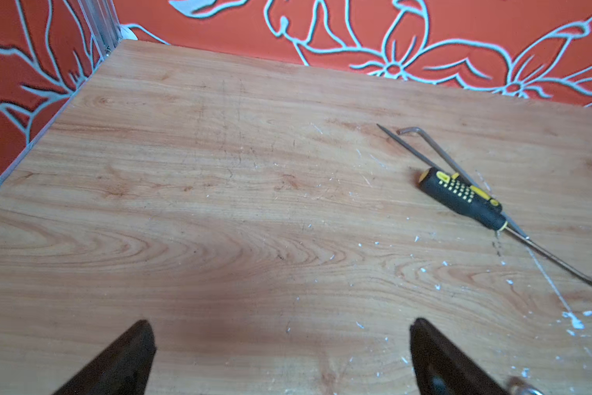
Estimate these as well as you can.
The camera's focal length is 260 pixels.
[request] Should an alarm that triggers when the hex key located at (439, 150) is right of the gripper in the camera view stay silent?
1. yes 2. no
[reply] 2. no
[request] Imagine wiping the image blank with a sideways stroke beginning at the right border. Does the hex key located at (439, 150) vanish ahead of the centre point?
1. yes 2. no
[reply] 1. yes
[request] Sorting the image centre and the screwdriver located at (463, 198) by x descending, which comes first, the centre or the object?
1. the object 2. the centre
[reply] 1. the object
